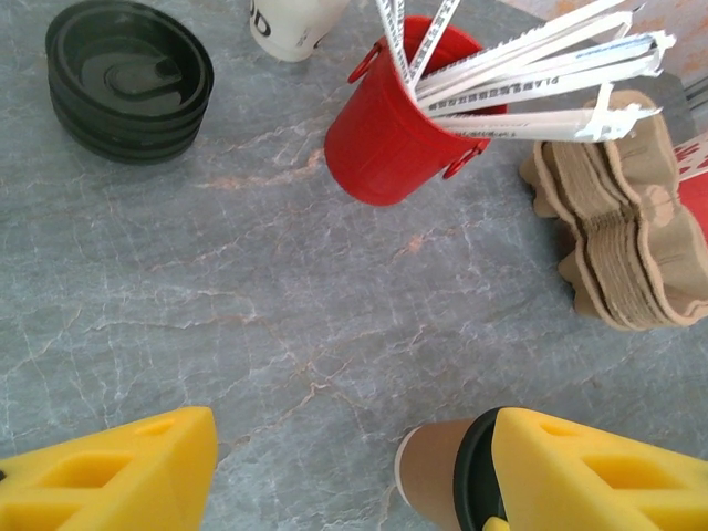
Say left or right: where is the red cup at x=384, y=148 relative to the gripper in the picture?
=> Right
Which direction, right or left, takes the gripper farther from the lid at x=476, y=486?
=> Left
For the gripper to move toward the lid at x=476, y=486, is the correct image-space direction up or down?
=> Down
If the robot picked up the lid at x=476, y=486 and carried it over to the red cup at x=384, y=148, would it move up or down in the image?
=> Up
